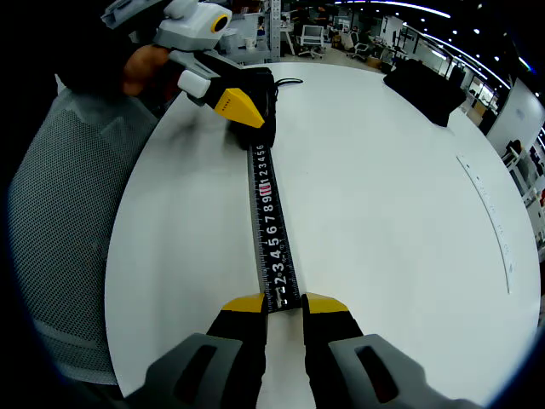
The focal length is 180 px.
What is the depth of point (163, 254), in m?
0.140
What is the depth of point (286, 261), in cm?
12.6
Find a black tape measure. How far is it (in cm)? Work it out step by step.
Pixel: (273, 255)
Edges: (254, 230), (284, 224)
Apparent size = sqrt((284 - 254)**2 + (230 - 224)**2) = 31 px
Real size ~ 2.4 cm
Distance = focal length * real size / apparent size = 180 * 2.4 / 31 = 13.9 cm
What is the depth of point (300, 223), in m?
0.156
